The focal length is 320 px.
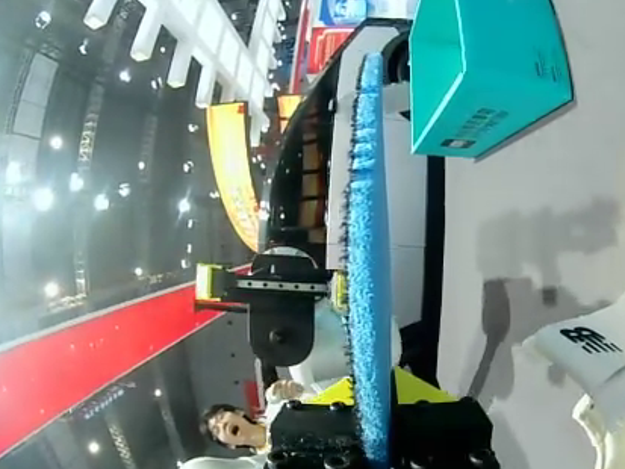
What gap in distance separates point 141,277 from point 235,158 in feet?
9.999

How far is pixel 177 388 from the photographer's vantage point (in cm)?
593.3

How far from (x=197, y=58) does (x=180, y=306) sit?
209.56 inches

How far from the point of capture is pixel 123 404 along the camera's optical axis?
4.556 metres

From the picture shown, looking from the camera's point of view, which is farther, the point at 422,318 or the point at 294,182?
the point at 294,182

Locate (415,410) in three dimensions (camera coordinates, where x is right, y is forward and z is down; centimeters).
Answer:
(2.7, 7.6, 4.9)

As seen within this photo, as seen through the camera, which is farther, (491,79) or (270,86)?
(270,86)

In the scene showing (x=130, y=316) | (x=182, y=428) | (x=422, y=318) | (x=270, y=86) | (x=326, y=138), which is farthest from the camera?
(x=270, y=86)

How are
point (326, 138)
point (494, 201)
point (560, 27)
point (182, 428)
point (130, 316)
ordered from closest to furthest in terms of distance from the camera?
point (560, 27) → point (494, 201) → point (326, 138) → point (130, 316) → point (182, 428)

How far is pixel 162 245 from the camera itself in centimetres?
604.7

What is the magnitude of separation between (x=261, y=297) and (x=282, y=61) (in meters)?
7.975

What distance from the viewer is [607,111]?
19.5 cm

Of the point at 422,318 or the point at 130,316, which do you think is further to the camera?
the point at 130,316

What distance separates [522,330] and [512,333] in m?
0.035

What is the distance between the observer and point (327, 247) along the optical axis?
2.632 meters

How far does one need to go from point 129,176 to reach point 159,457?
5.491 metres

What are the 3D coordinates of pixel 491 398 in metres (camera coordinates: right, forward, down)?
(0.311, 0.458, 0.299)

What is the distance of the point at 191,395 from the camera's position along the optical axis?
6.291 metres

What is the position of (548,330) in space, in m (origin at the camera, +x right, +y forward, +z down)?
(0.086, 0.092, 0.036)

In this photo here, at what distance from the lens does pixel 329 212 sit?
103.62 inches

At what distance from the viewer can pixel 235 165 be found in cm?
651.8

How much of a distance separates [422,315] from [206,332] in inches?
218.81

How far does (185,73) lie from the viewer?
229.21 inches
